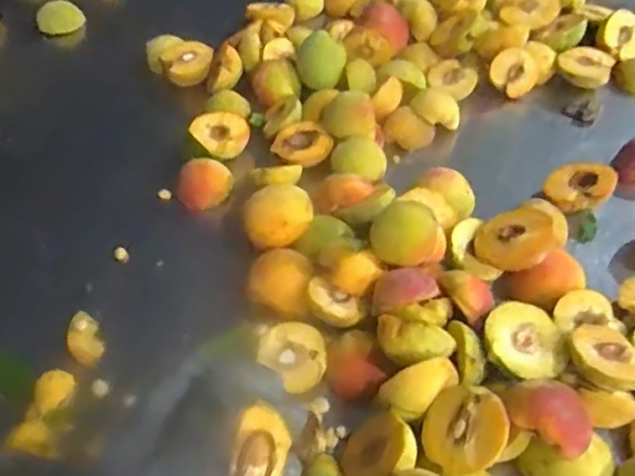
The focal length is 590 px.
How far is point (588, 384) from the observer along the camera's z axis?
44.1cm

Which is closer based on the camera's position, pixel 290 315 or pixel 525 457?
pixel 525 457

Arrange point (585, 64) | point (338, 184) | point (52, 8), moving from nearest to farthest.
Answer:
point (338, 184) < point (585, 64) < point (52, 8)

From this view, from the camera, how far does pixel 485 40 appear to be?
73.9 centimetres

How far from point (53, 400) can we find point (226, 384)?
0.285m

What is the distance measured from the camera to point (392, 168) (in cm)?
66.8

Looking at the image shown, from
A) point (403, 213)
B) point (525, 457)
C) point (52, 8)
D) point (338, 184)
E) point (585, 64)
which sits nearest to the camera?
point (525, 457)

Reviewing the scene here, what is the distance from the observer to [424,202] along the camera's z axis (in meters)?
0.569

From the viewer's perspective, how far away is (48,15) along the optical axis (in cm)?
87.9

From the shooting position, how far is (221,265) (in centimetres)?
67.2

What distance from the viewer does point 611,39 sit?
74.2 centimetres

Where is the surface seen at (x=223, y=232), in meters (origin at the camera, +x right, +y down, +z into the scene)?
(-0.104, -0.006, 0.658)

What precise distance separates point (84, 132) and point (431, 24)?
1.633 ft

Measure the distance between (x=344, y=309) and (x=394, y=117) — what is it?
26.6 cm

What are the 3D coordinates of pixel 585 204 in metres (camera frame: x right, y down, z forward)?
(0.265, -0.034, 0.587)

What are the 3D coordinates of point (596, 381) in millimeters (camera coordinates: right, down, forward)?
(206, 106, 438)

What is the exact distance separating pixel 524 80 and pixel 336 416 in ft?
1.535

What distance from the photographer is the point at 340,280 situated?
517mm

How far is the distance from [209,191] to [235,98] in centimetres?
13.4

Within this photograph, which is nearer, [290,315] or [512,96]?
[290,315]

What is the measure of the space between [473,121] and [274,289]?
14.97 inches

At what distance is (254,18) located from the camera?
799mm
